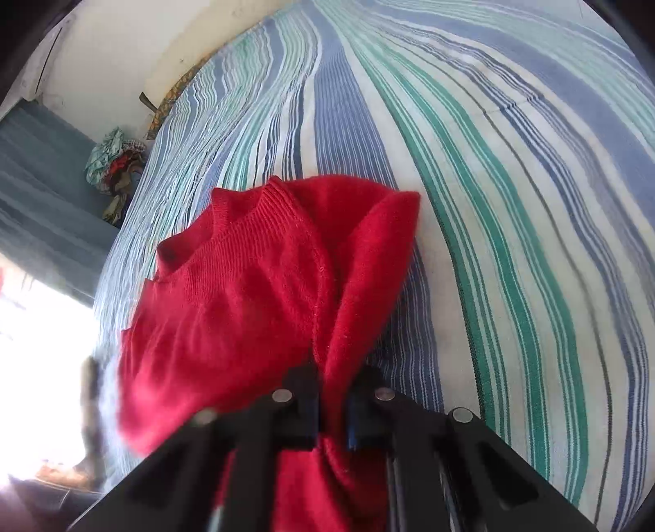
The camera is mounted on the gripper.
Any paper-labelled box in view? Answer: no
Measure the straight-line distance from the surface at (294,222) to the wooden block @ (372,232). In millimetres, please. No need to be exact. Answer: I can't see the wooden block here.
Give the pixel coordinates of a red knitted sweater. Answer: (254,303)
